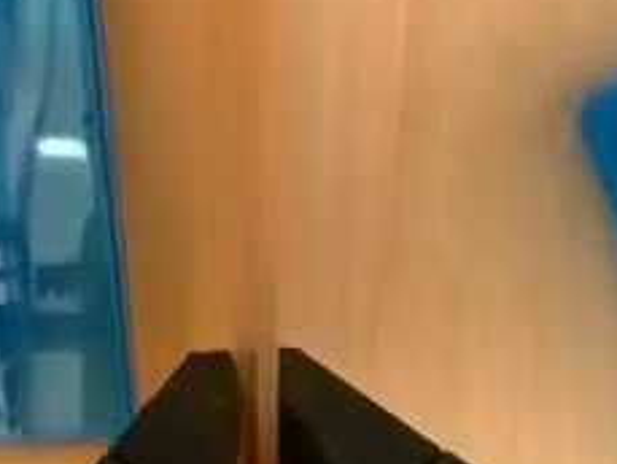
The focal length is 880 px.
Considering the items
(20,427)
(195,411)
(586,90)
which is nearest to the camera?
(195,411)

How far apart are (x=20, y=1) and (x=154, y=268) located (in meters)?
0.04

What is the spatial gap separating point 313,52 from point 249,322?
0.04 metres

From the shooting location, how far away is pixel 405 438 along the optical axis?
8.1 centimetres

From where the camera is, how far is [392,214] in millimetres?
145

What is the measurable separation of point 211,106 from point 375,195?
0.103 feet

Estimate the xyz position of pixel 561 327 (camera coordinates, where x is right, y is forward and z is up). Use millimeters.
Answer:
(40, 150, -15)

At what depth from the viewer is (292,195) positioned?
0.14m

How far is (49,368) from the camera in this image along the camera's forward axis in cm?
12.4

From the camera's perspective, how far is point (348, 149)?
0.467ft

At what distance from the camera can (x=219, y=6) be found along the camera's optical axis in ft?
0.42

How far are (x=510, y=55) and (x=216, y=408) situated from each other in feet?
0.27

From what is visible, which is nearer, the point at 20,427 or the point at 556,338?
the point at 20,427

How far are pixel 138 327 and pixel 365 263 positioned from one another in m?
0.04

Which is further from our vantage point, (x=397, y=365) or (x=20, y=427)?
(x=397, y=365)

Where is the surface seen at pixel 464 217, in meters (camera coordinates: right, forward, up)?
(0.024, 0.146, 0.002)

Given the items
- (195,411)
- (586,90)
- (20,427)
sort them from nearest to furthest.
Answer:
(195,411), (20,427), (586,90)

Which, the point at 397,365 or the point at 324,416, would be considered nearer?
the point at 324,416

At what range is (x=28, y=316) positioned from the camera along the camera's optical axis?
0.12 meters

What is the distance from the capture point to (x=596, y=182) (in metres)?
0.15

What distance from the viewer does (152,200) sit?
12.7 centimetres

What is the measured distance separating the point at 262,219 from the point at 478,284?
3.7cm

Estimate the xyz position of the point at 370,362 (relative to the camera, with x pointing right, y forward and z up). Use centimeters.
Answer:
(0.9, 14.8, -2.2)
